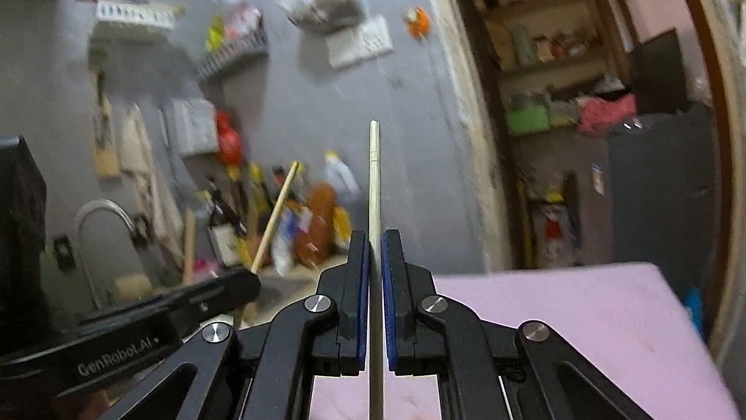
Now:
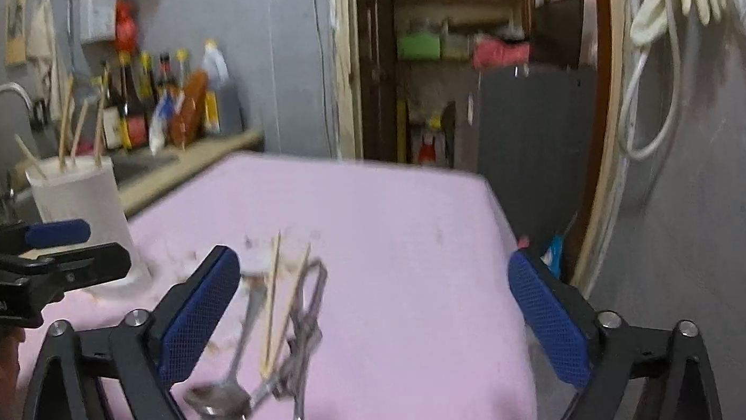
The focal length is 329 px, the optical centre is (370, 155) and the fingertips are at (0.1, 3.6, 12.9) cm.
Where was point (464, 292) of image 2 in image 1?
[686, 399]
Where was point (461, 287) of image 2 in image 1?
[683, 395]
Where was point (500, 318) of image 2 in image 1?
[722, 410]
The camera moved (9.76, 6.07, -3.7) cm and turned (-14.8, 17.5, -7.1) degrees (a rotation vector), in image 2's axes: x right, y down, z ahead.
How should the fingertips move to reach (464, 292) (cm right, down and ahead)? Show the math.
In image 1: (686, 399)
Lens distortion: too large to triangulate
Estimated depth ≈ 25.4 cm
Right of the camera ≈ 8.0 cm
Down from the camera ≈ 11.6 cm
From the fingertips = (right, down, depth) - fingertips = (8.0, 11.6, 25.4) - (0.1, 3.6, 12.9) = (7.9, 8.0, 12.5) cm
Between the fingers? no
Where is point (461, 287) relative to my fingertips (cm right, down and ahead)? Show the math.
In image 1: (683, 395)
Lens distortion: too large to triangulate
Estimated depth ≈ 26.0 cm
Right of the camera ≈ 8.0 cm
Down from the camera ≈ 11.4 cm
From the fingertips = (right, down, depth) - fingertips = (8.0, 11.4, 26.0) - (0.1, 3.6, 12.9) = (7.9, 7.8, 13.1) cm
Between the fingers? no
